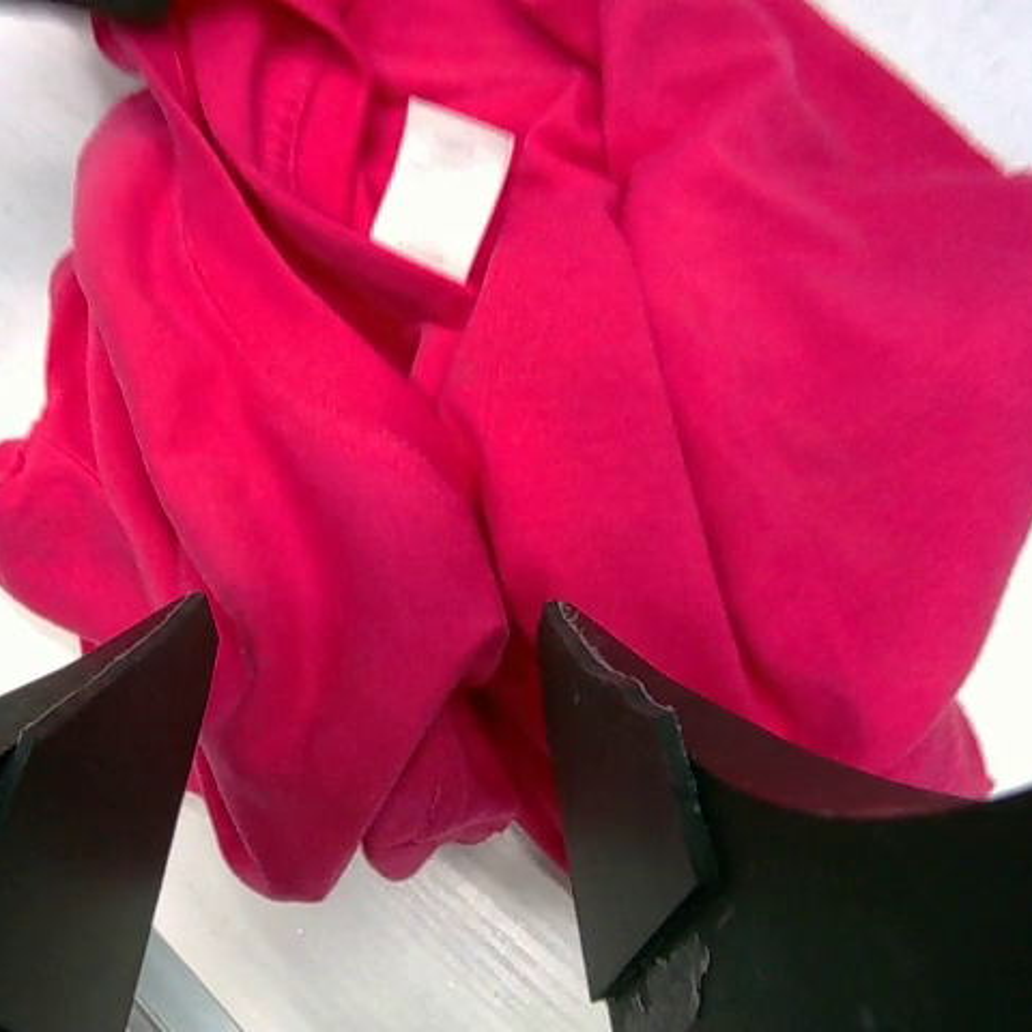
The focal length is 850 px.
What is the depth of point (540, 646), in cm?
15.0
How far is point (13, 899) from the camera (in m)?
0.078
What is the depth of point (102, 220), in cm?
20.7
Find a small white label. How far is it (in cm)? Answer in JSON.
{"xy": [448, 173], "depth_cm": 18.9}
